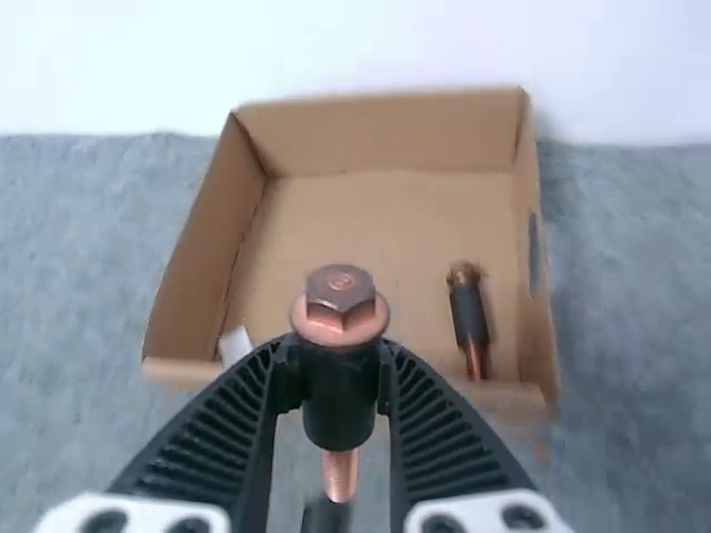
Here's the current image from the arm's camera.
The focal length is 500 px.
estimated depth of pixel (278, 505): 260 mm
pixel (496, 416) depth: 229 mm
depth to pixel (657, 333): 279 mm
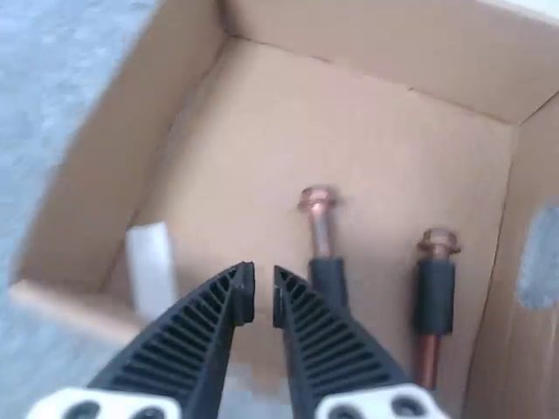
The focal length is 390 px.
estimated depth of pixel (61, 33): 234 mm
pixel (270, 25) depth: 227 mm
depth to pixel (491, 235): 214 mm
